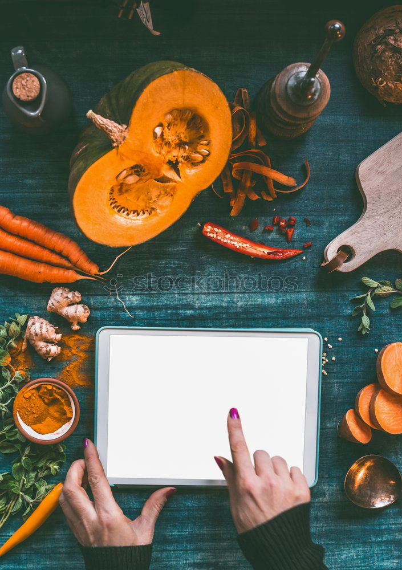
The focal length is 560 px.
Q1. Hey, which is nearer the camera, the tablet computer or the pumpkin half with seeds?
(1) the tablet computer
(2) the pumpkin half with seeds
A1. 2

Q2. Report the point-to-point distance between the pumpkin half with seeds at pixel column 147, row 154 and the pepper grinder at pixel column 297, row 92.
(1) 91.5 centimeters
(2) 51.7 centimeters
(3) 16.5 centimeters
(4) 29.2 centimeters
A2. 3

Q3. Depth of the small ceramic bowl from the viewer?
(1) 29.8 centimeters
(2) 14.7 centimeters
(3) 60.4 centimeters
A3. 3

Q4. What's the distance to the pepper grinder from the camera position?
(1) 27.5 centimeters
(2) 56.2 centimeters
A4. 2

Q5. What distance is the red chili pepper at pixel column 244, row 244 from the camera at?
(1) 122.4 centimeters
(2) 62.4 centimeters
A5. 2

